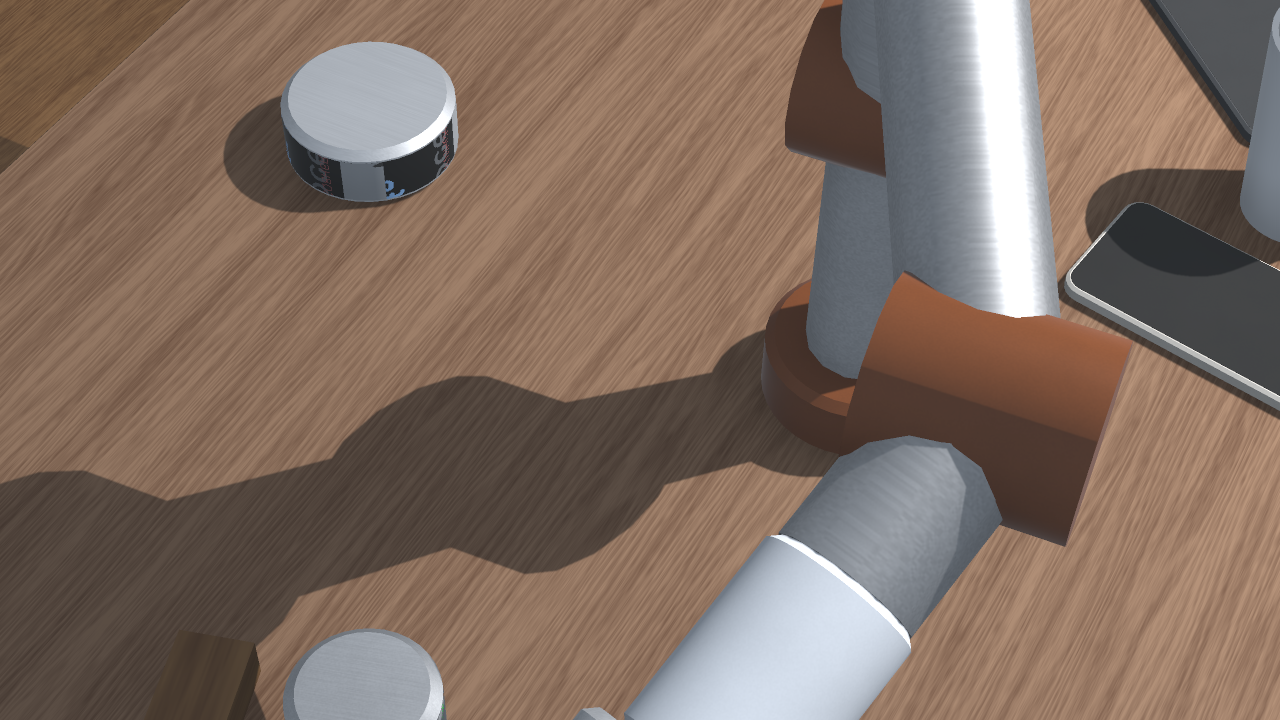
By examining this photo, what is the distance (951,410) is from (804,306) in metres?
0.333

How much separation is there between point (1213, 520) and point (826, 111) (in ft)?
0.876

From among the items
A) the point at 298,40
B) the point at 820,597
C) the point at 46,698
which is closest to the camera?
the point at 820,597

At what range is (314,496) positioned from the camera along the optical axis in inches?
35.79

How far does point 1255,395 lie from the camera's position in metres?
0.951

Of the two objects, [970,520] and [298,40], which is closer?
[970,520]

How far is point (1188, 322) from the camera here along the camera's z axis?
971mm

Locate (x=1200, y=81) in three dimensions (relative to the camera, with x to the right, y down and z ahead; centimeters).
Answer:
(29.1, -14.4, 108.9)

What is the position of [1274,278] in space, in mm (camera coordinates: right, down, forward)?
(299, -38, 990)

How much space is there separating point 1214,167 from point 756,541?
33.0 centimetres

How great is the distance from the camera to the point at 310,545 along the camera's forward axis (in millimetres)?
892

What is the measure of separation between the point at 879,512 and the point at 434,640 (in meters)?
0.308

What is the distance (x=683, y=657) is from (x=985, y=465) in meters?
0.104

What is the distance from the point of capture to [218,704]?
2.683 ft

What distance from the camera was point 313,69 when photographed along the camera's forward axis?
1032 millimetres

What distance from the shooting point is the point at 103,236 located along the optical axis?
1.005 m

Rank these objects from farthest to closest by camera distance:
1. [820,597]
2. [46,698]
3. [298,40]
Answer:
1. [298,40]
2. [46,698]
3. [820,597]

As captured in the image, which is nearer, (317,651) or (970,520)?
(970,520)

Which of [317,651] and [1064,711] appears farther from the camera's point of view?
[1064,711]

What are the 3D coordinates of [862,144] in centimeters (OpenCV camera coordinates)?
(8.4, -8.2, 79.7)

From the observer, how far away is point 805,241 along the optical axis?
1.011 meters

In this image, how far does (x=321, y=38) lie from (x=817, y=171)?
0.891 feet

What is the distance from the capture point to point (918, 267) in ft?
2.086
